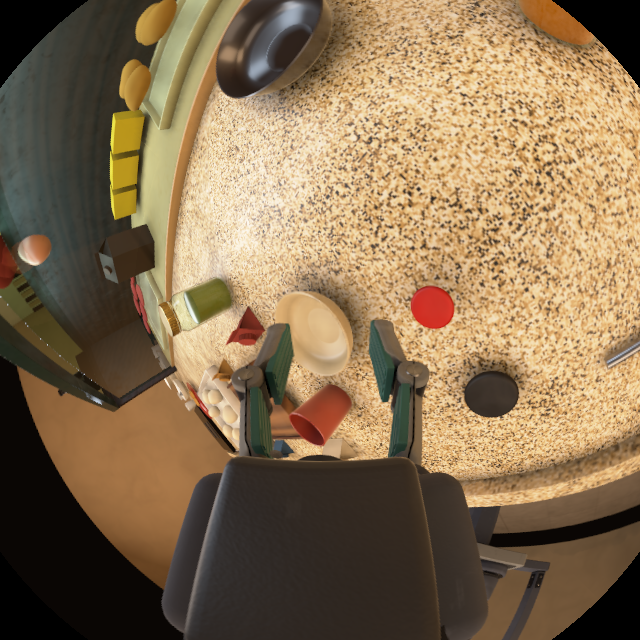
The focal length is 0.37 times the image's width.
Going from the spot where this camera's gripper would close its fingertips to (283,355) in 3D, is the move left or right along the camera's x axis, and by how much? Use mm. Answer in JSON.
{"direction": "left", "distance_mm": 26}

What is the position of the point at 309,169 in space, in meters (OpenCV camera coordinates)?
(-0.011, -0.155, 0.212)

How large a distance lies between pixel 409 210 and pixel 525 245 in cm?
10.0

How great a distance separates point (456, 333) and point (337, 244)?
146mm

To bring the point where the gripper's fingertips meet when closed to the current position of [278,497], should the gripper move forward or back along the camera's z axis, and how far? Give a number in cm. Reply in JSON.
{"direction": "back", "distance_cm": 10.8}

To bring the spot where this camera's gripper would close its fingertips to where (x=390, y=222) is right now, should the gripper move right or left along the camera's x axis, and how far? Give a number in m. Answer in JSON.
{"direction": "right", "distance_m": 0.056}

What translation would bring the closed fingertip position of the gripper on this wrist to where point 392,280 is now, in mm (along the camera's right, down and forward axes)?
(62, -55, 80)

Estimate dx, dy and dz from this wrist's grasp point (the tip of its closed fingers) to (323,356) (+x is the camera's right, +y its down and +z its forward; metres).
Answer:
(-0.002, 0.030, 0.171)

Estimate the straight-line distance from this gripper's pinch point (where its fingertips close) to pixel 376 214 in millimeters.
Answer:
135

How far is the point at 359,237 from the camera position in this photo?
0.22 meters

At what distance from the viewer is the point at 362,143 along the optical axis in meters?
0.17

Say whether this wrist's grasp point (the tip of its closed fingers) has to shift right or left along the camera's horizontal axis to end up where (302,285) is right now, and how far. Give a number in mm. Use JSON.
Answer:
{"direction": "left", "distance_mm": 28}

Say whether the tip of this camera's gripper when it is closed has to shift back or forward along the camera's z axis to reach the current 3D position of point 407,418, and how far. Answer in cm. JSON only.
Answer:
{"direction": "back", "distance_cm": 5.9}

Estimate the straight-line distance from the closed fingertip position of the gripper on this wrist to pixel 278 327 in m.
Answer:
0.03

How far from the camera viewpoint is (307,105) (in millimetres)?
173

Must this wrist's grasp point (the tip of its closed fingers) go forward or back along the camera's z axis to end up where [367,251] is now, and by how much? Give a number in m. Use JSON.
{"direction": "forward", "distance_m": 0.083}

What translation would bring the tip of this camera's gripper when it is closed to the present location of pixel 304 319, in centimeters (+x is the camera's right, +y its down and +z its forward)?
(-2.6, -1.8, 17.1)

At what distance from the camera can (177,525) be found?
154.8 cm

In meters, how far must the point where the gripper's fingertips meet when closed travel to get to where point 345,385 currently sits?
0.21

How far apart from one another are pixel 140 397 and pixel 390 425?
2.80 m
